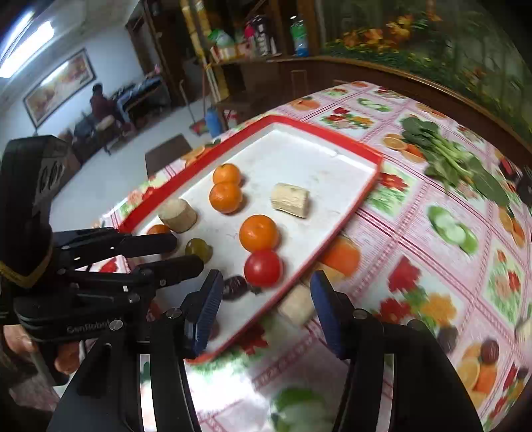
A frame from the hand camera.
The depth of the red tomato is 0.159 metres.
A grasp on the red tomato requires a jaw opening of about 0.031 metres.
